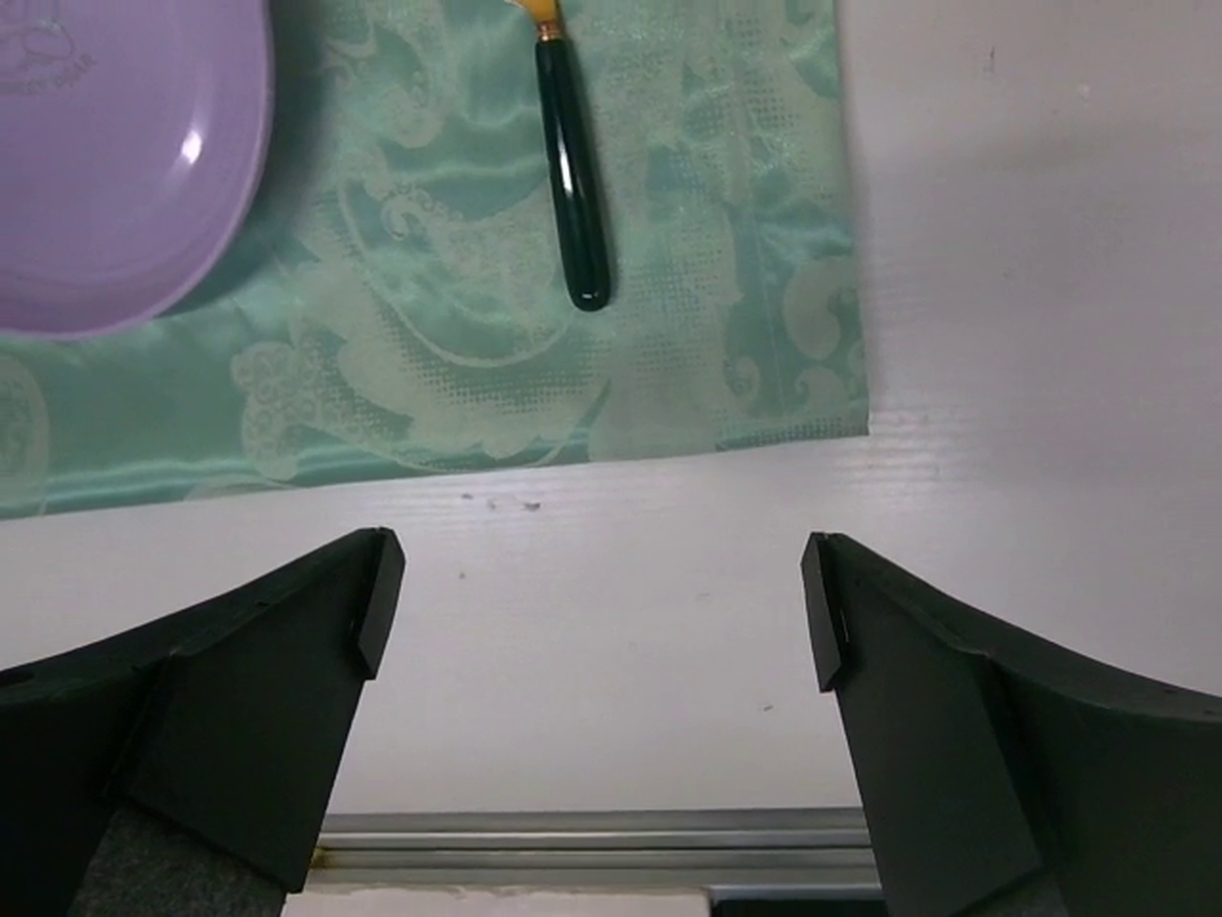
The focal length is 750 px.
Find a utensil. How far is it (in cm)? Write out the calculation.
Location: (569, 151)
Opposite edges: (548, 156), (593, 147)
Apparent size = sqrt((593 - 548)**2 + (156 - 147)**2) = 46 px
Real size ~ 1.4 cm
Depth = focal length * real size / apparent size = 750 * 1.4 / 46 = 22.8 cm
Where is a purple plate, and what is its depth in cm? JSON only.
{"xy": [134, 100], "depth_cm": 24.4}
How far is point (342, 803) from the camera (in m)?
0.38
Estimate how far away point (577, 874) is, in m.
0.38
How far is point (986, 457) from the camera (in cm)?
26.4
